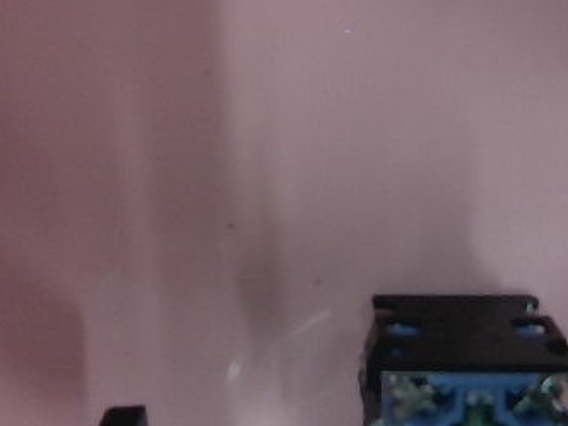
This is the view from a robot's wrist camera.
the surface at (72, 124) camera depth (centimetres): 15
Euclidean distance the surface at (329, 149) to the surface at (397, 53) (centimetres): 2
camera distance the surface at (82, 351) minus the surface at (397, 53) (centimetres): 2
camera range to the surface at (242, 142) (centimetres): 15
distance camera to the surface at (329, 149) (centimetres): 15
